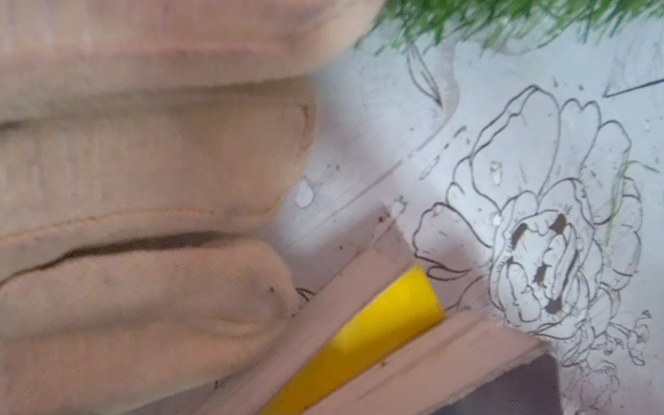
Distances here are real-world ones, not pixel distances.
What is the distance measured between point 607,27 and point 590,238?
0.067 metres

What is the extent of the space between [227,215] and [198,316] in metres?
0.022

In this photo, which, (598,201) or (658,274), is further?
(658,274)

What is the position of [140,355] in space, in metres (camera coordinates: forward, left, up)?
(0.081, 0.041, -0.029)

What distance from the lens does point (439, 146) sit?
13.2 centimetres

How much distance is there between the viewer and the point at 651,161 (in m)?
0.186

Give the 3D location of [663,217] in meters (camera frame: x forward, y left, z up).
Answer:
(0.197, -0.125, -0.005)

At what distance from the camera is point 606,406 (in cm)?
20.3

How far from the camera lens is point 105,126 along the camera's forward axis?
0.066m

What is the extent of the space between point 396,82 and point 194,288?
0.244ft

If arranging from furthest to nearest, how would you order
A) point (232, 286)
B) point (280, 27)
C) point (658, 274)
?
point (658, 274) > point (232, 286) > point (280, 27)

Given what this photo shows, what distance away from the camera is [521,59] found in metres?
0.143

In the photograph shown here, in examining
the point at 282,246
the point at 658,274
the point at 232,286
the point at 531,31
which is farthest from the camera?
the point at 658,274

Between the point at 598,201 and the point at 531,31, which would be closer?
the point at 531,31

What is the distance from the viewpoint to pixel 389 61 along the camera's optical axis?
0.118m

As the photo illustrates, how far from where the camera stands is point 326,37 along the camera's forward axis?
0.218ft

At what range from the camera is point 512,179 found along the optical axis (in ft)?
0.491

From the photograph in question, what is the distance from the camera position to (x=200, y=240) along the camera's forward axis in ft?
0.283

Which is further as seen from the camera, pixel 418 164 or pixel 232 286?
pixel 418 164

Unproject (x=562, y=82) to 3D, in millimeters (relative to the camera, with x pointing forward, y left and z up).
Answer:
(154, -69, 36)

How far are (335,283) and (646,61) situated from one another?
0.442ft

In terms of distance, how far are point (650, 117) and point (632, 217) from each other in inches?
1.34

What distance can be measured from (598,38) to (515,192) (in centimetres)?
5.2
